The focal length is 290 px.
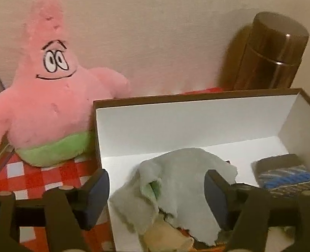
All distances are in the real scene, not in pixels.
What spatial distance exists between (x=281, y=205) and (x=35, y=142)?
0.33m

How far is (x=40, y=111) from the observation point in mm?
339

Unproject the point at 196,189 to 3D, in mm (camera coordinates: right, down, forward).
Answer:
(57, 89, 387)

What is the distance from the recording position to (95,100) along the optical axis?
37.8cm

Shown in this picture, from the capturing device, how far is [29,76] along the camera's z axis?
1.138ft

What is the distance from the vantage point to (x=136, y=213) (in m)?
0.34

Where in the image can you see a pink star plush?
(51, 101)

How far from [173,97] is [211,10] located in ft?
0.69

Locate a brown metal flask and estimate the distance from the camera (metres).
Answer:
(271,52), 0.454 metres

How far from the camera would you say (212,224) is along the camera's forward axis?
36.0 cm

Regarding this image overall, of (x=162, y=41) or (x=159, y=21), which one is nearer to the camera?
(x=159, y=21)

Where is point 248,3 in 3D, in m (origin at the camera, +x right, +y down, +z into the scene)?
(0.183, -0.237, 0.497)

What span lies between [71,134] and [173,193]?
0.15 meters

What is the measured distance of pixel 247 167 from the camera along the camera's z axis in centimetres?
45.6

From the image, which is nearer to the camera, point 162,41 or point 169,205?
point 169,205

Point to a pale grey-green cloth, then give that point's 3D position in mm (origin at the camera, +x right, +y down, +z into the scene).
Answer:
[184, 173], at (41, 68, 397)

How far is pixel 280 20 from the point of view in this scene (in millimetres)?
463

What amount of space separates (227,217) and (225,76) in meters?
0.55

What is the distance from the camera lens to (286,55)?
45.1 cm

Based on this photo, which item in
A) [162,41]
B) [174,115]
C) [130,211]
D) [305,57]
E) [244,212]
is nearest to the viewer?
[244,212]
